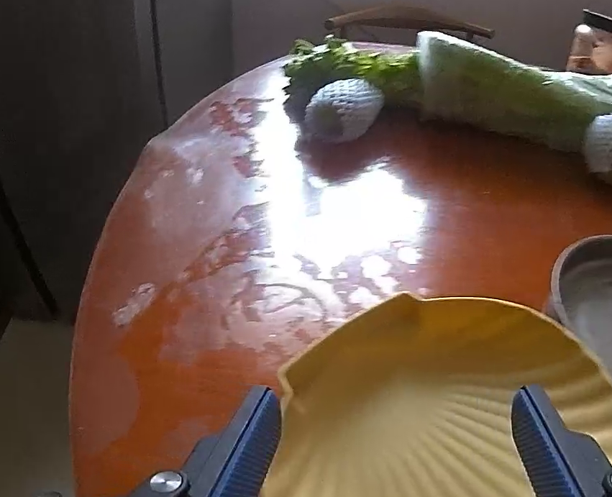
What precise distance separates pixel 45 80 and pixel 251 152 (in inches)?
25.96

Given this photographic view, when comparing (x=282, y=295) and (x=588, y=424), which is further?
(x=282, y=295)

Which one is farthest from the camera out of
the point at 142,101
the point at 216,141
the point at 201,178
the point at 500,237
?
the point at 142,101

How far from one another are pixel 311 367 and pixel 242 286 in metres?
0.085

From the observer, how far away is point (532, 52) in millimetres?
1212

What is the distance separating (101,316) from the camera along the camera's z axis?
229 millimetres

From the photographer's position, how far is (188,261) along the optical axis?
0.859ft

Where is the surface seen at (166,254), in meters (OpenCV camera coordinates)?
(-0.088, 0.003, 0.267)

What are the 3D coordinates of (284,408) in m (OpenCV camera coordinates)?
(-0.010, 0.058, 0.156)

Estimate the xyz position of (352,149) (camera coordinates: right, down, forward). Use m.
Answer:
(0.037, -0.083, 0.364)

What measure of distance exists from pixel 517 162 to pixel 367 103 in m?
0.143

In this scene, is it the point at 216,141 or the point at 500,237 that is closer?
the point at 500,237

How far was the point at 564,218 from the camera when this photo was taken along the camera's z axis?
0.956 feet

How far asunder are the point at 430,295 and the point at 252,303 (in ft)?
0.319

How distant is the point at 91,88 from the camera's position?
0.739m

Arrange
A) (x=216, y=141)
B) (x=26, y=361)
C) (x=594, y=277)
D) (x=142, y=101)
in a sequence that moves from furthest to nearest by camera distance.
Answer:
(x=26, y=361), (x=142, y=101), (x=216, y=141), (x=594, y=277)

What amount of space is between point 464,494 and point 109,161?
0.887 metres

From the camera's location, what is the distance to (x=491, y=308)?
7.52 inches

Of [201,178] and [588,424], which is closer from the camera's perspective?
[588,424]

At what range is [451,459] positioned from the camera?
0.512 feet

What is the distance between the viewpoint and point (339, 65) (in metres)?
0.386

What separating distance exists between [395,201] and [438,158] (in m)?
0.080

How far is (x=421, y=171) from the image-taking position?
0.338 m
